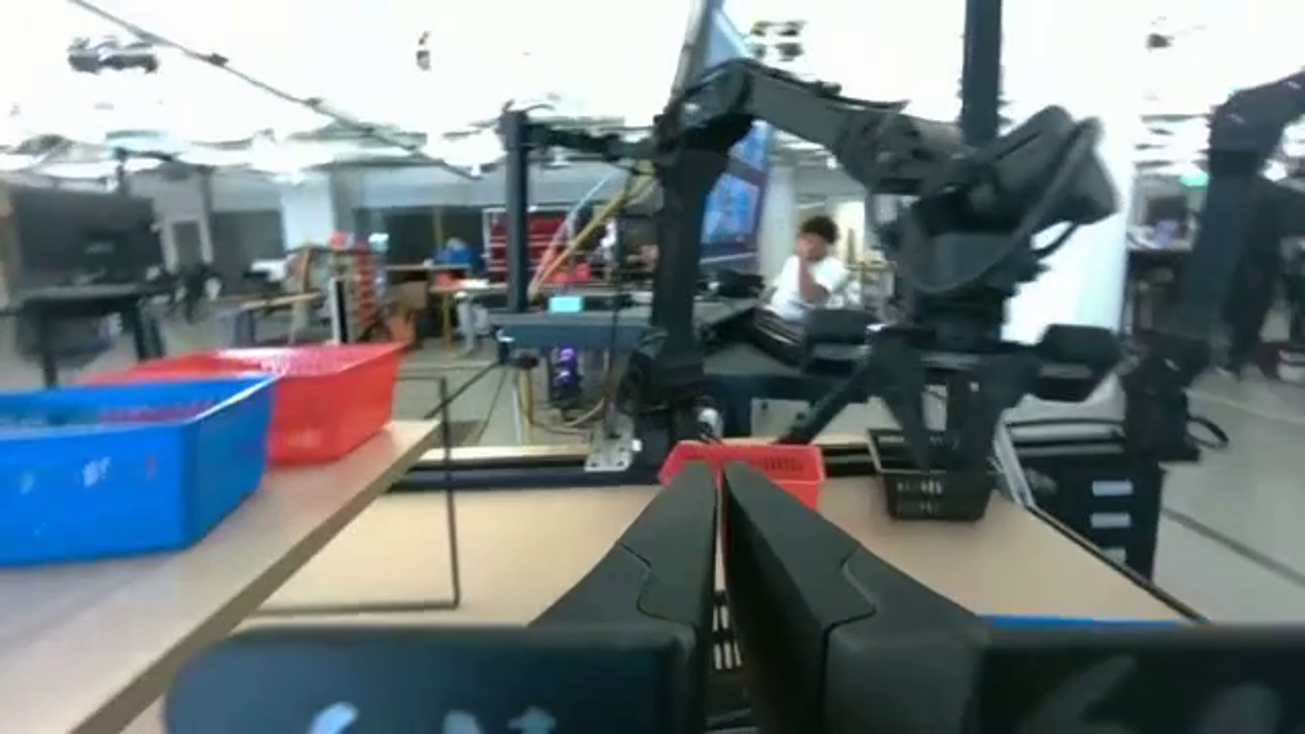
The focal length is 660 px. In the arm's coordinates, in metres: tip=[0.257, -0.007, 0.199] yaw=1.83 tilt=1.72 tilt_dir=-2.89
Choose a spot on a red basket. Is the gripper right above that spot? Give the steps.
Red basket: pixel (333, 390)
Spot straight below the gripper: below the image
Error right in the image ≈ -0.212 m
Error up in the image ≈ 0.287 m
Image right, in the arm's axes = (cos(yaw), sin(yaw)) = (cos(1.83), sin(1.83)) = (-0.256, 0.967)
Image up, in the arm's axes = (-sin(yaw), cos(yaw)) = (-0.967, -0.256)
Move = error right * image right + error up * image up = -0.212 * (-0.256, 0.967) + 0.287 * (-0.967, -0.256) = (-0.223, -0.278) m
Target = tip + move = (0.257, -0.007) + (-0.223, -0.278) = (0.034, -0.285) m
Distance to move = sqrt((-0.223)^2 + (-0.278)^2) = 0.356 m
Lined up (within 0.02 m)? 0.356 >= 0.02, so no
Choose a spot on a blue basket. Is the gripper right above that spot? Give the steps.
Blue basket: pixel (133, 459)
Spot straight below the gripper: below the image
Error right in the image ≈ -0.232 m
Error up in the image ≈ 0.157 m
Image right, in the arm's axes = (cos(yaw), sin(yaw)) = (cos(1.83), sin(1.83)) = (-0.256, 0.967)
Image up, in the arm's axes = (-sin(yaw), cos(yaw)) = (-0.967, -0.256)
Move = error right * image right + error up * image up = -0.232 * (-0.256, 0.967) + 0.157 * (-0.967, -0.256) = (-0.092, -0.265) m
Target = tip + move = (0.257, -0.007) + (-0.092, -0.265) = (0.165, -0.272) m
Distance to move = sqrt((-0.092)^2 + (-0.265)^2) = 0.281 m
Lined up (within 0.02 m)? 0.281 >= 0.02, so no
